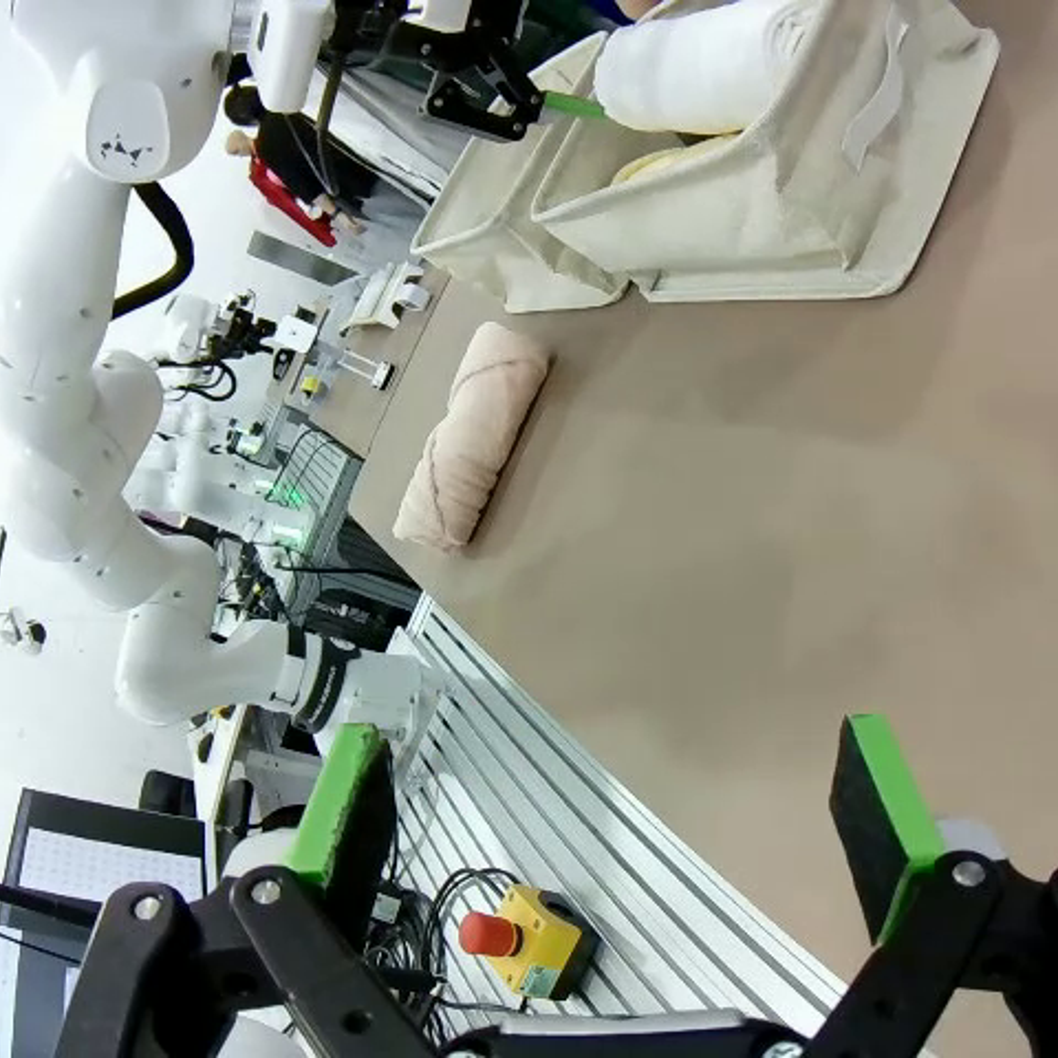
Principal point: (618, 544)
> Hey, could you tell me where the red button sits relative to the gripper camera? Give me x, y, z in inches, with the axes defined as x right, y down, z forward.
(-4.3, 12.8, 23.5)
